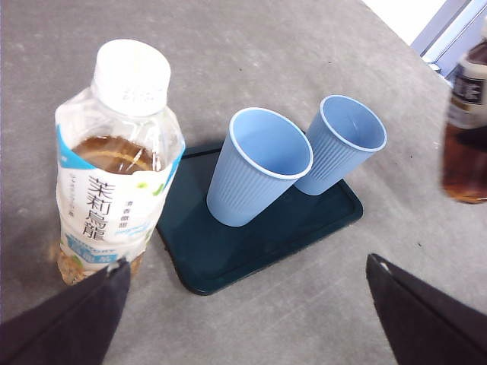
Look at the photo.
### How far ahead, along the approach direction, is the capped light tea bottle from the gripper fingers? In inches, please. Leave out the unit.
1.9

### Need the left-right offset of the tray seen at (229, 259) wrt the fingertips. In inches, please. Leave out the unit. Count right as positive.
-0.8

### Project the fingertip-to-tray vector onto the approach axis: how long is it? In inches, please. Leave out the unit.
7.6

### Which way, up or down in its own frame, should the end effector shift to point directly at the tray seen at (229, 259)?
down

